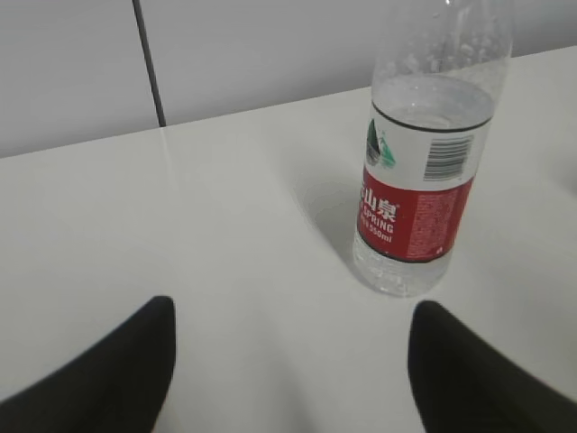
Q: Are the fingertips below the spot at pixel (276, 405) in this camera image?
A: no
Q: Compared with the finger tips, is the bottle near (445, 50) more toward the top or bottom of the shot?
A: top
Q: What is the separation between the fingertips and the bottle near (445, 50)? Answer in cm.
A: 14.5 centimeters
